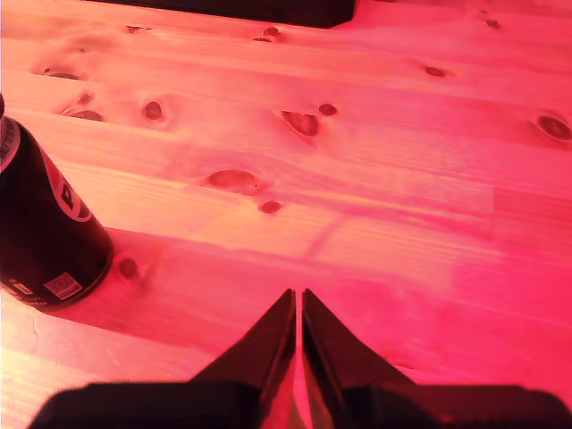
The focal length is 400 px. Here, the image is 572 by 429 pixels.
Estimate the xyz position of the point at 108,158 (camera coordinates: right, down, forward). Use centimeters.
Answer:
(-14.6, -4.6, 32.4)

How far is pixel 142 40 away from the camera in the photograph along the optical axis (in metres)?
0.42

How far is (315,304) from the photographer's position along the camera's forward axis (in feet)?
0.38

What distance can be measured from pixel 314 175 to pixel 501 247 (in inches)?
5.35

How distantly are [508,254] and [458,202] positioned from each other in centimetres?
4.7

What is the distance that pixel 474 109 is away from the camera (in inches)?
13.24

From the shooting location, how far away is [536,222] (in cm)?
27.2

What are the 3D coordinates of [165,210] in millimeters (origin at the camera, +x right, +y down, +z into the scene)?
(-91, -5, 293)

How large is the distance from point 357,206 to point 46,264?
0.632ft

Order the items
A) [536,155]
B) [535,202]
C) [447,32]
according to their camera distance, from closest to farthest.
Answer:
[535,202] < [536,155] < [447,32]

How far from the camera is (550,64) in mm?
365

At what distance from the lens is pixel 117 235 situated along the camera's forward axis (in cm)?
28.2

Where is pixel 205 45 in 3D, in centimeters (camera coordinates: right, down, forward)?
(-8.7, -17.2, 40.8)

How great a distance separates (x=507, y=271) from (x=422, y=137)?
4.83 inches

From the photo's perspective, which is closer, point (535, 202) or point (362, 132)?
point (535, 202)

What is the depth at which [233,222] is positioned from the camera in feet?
0.93

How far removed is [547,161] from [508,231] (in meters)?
0.08

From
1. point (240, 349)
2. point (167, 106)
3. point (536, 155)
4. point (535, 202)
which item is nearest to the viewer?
point (240, 349)

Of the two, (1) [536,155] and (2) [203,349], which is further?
(1) [536,155]

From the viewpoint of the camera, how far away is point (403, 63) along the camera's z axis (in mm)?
375

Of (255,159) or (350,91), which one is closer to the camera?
(255,159)

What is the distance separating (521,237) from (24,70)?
1.517 feet

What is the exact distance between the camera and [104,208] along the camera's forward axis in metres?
0.30
